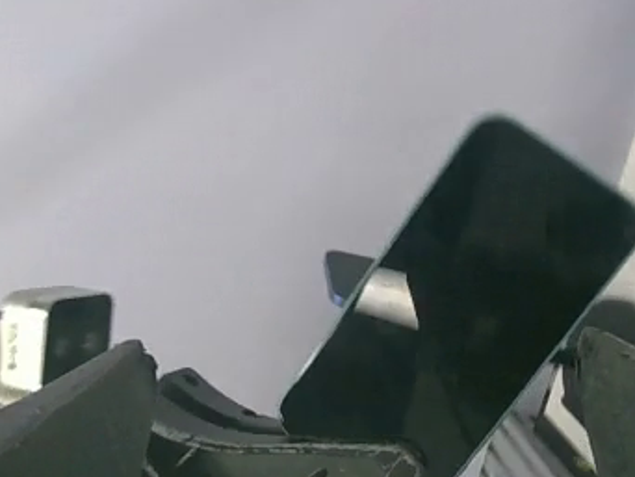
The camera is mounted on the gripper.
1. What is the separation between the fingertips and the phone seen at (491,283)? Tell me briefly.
12 centimetres in a straight line.
